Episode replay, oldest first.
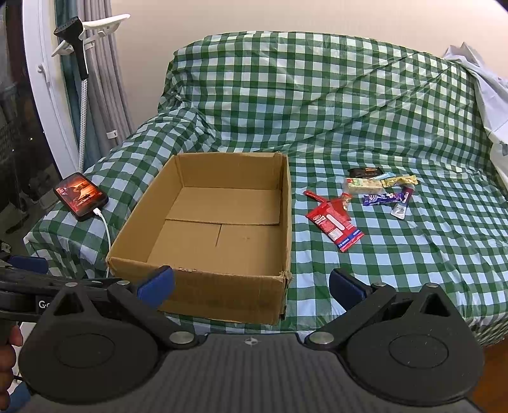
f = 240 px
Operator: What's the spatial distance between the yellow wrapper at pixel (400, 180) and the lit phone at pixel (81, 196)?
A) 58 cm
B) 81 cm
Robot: B
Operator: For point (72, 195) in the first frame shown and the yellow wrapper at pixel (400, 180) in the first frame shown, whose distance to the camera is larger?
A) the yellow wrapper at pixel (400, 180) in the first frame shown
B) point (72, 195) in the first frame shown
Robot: A
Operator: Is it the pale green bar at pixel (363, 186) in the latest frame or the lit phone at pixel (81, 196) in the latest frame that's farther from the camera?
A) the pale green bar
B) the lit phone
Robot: A
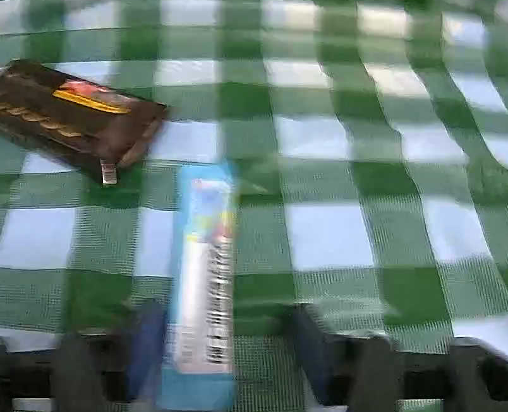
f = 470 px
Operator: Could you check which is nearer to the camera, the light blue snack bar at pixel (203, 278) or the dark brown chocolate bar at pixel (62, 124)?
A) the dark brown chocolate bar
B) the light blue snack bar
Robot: B
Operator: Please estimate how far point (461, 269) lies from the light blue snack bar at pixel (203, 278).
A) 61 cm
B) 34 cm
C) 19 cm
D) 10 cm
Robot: D
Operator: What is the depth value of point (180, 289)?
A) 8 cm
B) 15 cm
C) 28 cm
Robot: B
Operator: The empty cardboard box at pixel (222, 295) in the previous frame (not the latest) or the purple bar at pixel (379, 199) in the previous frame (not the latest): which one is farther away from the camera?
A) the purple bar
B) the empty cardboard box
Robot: A
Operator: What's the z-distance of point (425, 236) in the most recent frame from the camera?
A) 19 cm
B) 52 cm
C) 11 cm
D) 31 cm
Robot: A
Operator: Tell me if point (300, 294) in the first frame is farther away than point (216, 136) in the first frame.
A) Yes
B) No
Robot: B
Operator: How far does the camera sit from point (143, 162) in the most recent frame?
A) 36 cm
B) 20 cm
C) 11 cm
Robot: B
